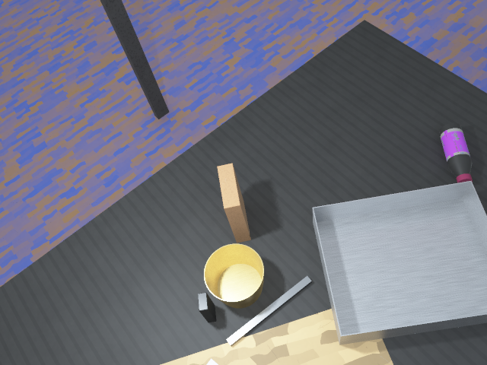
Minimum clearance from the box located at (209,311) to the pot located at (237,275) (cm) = 0.6 cm
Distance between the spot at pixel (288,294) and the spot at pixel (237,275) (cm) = 11.8 cm
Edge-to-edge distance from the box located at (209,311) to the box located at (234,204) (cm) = 14.6 cm
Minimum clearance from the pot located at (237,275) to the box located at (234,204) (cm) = 3.9 cm
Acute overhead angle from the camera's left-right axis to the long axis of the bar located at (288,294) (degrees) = 36°
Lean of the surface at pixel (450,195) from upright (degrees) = 1°
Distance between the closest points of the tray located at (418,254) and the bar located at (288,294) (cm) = 2.9 cm
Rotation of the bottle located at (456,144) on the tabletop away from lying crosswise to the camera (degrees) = 90°
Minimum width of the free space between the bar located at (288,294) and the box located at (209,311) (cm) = 4.5 cm
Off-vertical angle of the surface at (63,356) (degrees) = 90°
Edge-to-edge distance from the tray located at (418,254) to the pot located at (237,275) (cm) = 12.0 cm
